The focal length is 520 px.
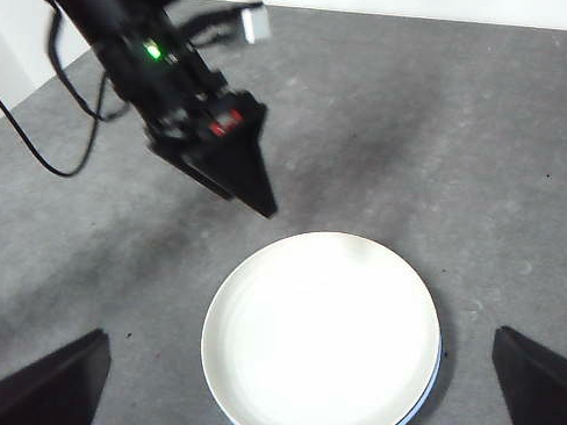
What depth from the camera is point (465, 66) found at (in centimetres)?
70.5

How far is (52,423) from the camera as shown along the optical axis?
10.1 centimetres

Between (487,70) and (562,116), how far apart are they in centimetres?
12.8

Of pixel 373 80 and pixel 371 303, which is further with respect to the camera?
pixel 373 80

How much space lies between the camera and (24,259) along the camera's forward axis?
618 millimetres

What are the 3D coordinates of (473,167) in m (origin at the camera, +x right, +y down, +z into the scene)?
(0.211, -0.050, 0.577)

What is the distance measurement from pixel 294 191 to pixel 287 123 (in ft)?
0.425

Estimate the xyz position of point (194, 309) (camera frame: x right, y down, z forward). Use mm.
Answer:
(-88, 96, 520)

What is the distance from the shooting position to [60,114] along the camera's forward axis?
2.688 ft

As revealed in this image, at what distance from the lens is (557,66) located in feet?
2.179

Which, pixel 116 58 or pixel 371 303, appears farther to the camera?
pixel 371 303

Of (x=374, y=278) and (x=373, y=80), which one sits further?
(x=373, y=80)

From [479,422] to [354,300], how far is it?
0.145 m

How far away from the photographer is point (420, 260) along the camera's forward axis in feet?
1.677

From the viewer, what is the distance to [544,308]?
17.72 inches

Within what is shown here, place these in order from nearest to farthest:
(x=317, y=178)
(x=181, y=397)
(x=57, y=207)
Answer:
(x=181, y=397) → (x=317, y=178) → (x=57, y=207)

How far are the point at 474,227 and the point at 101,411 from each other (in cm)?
39.2

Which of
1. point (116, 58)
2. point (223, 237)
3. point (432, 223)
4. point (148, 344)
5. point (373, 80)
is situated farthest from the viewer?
point (373, 80)

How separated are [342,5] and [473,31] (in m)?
0.231

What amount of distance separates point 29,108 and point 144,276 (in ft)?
1.477

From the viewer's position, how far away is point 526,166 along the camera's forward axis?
0.562m

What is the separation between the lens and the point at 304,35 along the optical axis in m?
0.845

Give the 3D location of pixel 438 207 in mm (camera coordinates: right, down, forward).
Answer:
(164, -6, 549)
